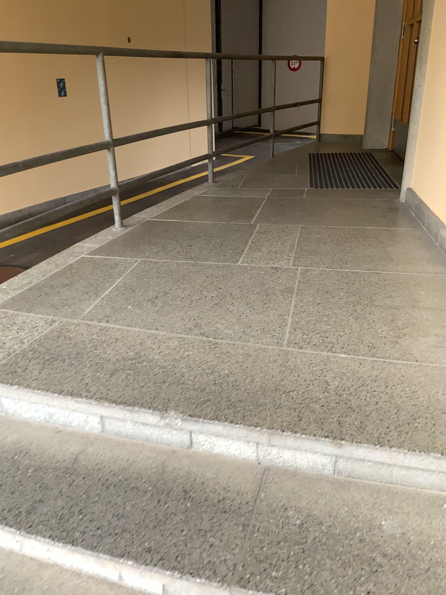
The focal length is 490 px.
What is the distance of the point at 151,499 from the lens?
1211 mm

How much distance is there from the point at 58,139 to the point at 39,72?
0.95ft

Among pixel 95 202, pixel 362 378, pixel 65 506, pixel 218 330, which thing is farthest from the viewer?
pixel 95 202

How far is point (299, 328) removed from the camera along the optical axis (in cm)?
171

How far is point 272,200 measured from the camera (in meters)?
3.38

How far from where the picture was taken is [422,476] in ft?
3.95

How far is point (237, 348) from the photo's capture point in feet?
5.22

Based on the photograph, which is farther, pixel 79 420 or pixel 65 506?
pixel 79 420

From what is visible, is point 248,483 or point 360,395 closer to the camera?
point 248,483

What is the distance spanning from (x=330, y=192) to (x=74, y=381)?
2614 mm

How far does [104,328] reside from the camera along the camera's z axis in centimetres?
175

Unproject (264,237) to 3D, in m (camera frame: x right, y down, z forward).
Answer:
(0.23, -0.29, 2.64)

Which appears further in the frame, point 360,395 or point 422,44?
point 422,44

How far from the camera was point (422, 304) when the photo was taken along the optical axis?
71.9 inches

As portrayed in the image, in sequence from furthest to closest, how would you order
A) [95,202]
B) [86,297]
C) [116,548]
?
[95,202]
[86,297]
[116,548]

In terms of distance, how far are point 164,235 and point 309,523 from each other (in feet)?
6.12

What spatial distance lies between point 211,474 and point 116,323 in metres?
0.71

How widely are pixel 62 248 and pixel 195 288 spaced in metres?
0.84

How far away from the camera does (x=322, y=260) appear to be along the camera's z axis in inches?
91.0

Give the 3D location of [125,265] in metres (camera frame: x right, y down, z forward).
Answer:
(-0.45, -0.12, 2.30)

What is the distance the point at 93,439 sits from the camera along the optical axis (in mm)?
1413

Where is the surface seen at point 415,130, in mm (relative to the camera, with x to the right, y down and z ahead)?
(1204, -998, 3070)

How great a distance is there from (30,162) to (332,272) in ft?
4.53
